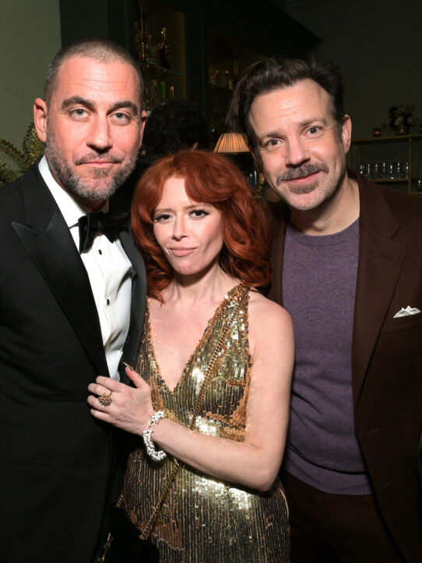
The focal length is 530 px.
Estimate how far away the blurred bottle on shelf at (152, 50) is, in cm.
370.5
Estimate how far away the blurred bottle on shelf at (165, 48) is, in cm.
384.4
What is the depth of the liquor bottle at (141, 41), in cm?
350.6
